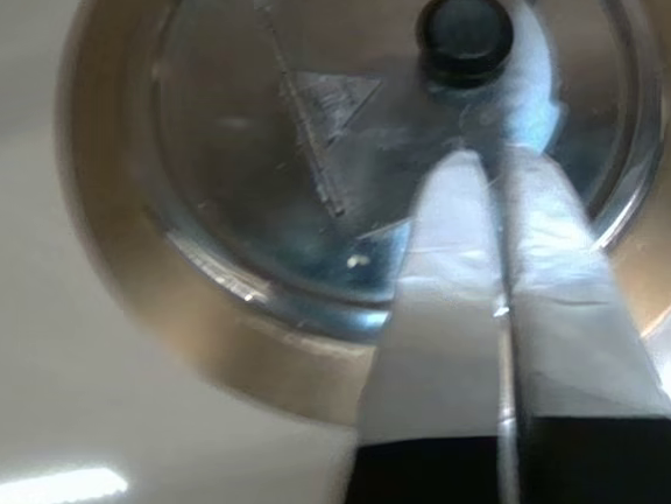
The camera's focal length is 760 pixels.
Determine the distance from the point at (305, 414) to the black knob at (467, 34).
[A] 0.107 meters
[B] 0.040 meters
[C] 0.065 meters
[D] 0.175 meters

D

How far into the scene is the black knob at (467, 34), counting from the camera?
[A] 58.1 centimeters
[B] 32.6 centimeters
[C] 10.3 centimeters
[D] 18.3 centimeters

B

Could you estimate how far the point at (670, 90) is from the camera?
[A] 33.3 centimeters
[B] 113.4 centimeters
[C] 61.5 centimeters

A

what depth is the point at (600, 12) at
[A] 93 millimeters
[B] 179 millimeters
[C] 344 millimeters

C

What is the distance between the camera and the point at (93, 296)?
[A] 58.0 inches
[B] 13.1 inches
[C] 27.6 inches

B

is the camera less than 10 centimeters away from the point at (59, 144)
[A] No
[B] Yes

A

